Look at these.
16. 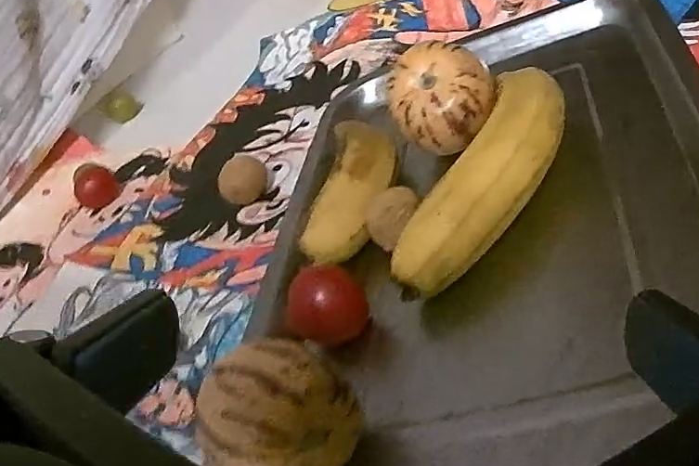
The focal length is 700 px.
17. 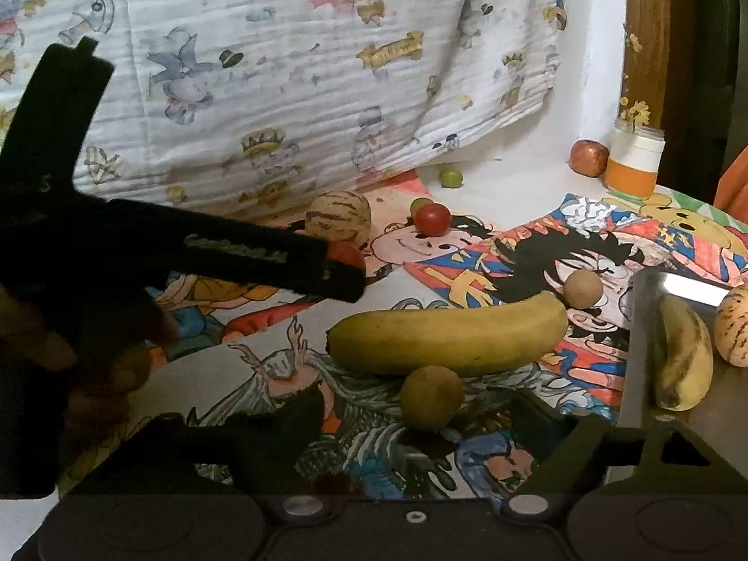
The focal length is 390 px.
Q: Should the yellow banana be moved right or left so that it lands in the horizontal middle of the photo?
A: Left
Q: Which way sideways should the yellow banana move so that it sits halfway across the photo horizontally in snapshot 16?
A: Left
